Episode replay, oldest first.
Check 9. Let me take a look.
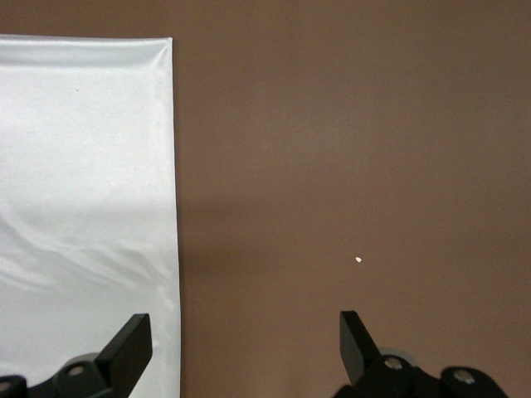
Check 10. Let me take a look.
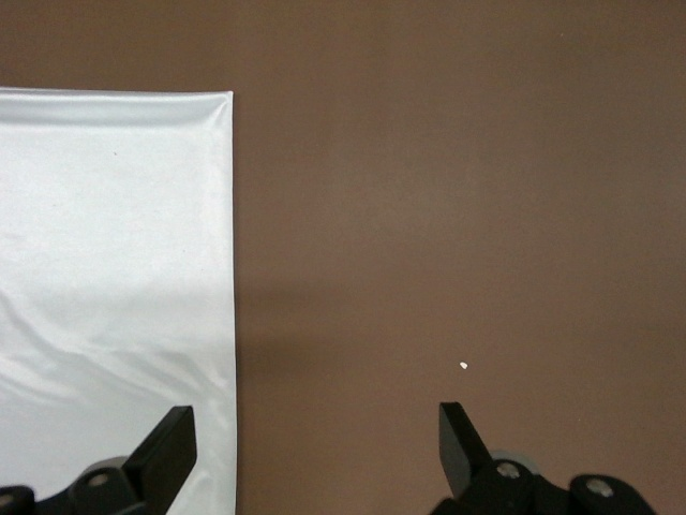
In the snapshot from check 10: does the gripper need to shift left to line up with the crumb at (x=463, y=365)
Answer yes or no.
No.

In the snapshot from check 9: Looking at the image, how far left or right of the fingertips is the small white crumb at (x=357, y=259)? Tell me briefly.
I'd say 16.7 centimetres to the right.

